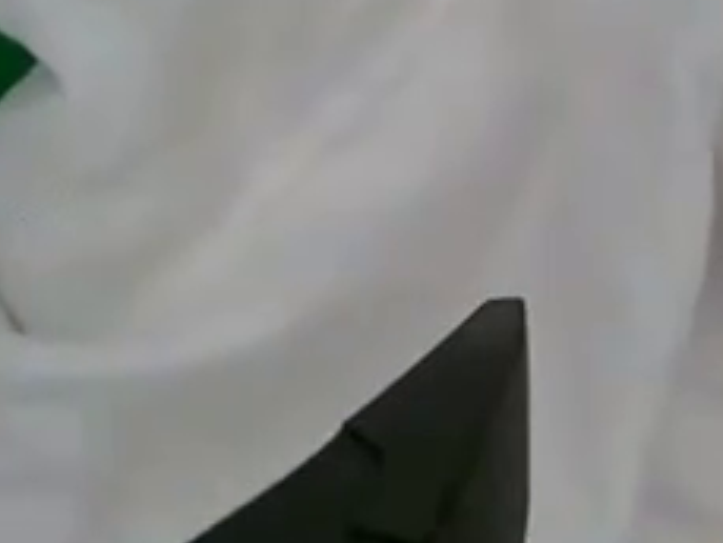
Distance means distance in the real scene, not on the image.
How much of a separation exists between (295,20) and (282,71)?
1.0 cm

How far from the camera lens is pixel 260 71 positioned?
20.1 centimetres

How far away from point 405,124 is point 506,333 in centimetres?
10.6

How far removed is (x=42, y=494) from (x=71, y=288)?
4.1 centimetres

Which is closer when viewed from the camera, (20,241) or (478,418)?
(478,418)

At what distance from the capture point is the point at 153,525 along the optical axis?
8.54 inches

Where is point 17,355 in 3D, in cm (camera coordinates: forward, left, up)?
(21.1, 6.5, -1.5)

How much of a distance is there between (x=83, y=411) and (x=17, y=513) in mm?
26

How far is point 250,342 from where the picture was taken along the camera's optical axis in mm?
203

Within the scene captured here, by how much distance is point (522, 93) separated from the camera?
7.54 inches

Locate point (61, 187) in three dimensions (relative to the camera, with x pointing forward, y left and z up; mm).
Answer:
(207, 56, 17)

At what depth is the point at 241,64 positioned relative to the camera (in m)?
0.200

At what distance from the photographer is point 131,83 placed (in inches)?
7.86

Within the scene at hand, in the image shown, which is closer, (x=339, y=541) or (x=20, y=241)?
(x=339, y=541)

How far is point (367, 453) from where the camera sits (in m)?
0.073

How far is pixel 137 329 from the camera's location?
20.9 centimetres

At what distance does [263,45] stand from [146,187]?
0.117 ft

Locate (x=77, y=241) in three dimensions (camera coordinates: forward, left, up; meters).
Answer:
(0.208, 0.053, 0.006)

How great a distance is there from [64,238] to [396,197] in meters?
0.064

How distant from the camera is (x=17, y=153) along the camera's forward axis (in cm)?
20.7
